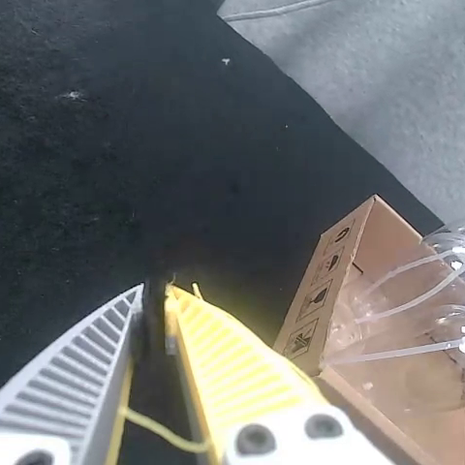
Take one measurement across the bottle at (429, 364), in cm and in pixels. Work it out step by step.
Real span ≈ 5.3 cm
Edges: (417, 313), (440, 410)
Apparent span = √((440 - 417)² + (410 - 313)²) = 100 px
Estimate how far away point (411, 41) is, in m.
0.43
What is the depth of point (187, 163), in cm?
28.9
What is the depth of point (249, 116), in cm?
36.0
